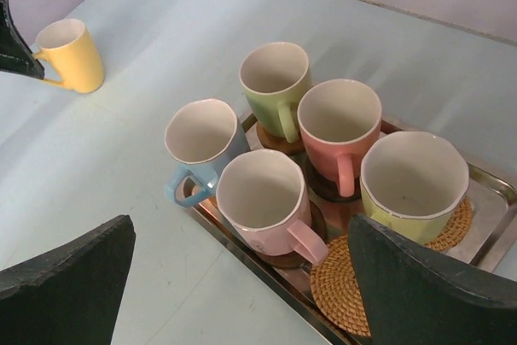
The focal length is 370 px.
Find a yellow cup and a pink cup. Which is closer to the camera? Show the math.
Yellow cup: pixel (64, 40), depth ≈ 63.8 cm
Pink cup: pixel (340, 107), depth ≈ 39.5 cm
Comparison: 39.5 < 63.8
Closer to the camera: pink cup
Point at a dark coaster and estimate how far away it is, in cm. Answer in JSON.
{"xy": [320, 184], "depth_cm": 44.6}
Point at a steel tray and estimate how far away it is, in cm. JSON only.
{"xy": [498, 192], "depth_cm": 39.3}
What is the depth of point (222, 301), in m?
0.414
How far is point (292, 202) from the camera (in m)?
0.364
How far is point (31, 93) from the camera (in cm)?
70.5
